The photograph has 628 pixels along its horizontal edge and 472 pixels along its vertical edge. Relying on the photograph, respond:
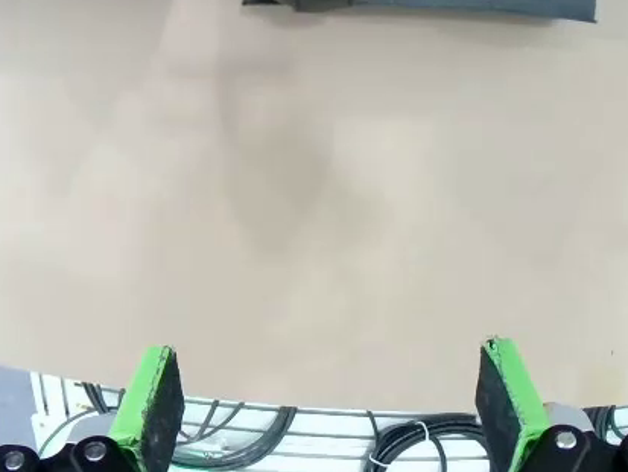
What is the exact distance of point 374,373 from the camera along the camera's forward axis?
1.335 ft

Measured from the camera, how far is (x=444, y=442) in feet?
1.905

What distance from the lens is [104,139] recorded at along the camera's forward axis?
0.370 metres

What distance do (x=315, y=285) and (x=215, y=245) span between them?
7.7 centimetres

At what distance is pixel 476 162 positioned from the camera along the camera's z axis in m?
0.366

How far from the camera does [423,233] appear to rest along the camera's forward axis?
38.0 centimetres

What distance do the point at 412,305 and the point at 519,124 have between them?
0.491 ft

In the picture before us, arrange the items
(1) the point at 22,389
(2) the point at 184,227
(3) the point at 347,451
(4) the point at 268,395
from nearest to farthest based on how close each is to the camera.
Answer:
1. (2) the point at 184,227
2. (4) the point at 268,395
3. (3) the point at 347,451
4. (1) the point at 22,389

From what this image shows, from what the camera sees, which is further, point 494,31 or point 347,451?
point 347,451

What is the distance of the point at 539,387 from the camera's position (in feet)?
1.337

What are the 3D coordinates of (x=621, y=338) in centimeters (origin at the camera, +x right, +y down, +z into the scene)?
(25.0, 8.7, 39.6)

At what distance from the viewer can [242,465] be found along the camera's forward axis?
57.8 cm

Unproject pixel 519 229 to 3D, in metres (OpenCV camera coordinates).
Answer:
(0.147, -0.004, 0.377)

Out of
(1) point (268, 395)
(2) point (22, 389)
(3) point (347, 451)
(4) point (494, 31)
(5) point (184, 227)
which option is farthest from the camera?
(2) point (22, 389)

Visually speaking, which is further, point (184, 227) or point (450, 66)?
point (184, 227)

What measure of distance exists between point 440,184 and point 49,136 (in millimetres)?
286

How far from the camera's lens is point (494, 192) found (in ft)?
1.217

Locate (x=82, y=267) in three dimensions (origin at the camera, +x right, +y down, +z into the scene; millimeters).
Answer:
(-176, 25, 394)

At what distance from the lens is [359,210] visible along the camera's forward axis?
1.237 ft

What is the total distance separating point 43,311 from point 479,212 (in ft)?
1.131

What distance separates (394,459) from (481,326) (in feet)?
0.892

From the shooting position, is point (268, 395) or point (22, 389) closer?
point (268, 395)

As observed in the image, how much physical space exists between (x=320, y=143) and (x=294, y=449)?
1.234ft
